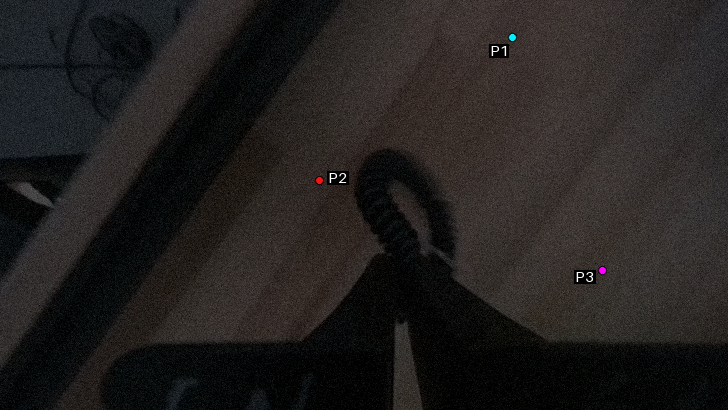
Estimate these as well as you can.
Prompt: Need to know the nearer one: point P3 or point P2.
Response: point P2

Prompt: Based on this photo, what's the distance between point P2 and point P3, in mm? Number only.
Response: 133

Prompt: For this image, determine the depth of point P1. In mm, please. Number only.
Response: 136

